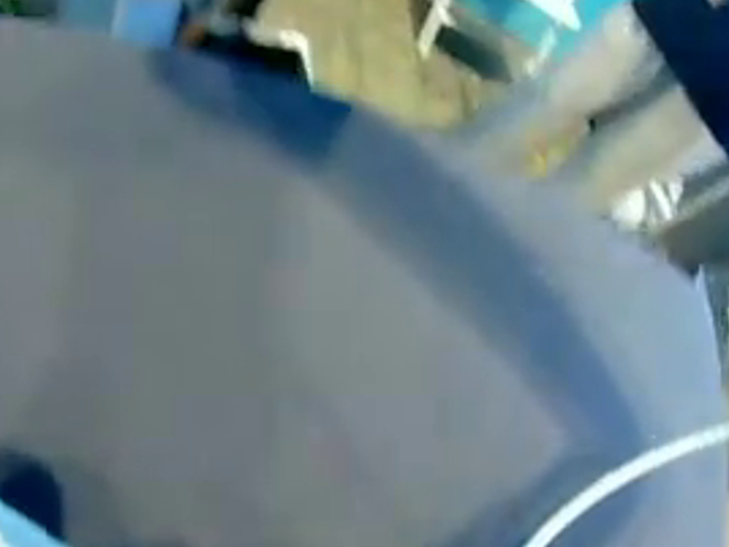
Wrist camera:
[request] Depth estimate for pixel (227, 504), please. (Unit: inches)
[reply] That's 10.8 in.
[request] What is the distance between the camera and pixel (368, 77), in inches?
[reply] I'd estimate 68.4 in.
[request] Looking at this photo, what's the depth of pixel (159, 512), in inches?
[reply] 10.0 in.
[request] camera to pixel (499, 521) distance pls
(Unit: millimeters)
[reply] Estimated at 361 mm.
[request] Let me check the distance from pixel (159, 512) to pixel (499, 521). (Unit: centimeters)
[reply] Straight line: 23.0 cm.
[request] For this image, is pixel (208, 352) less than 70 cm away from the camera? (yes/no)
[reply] Yes
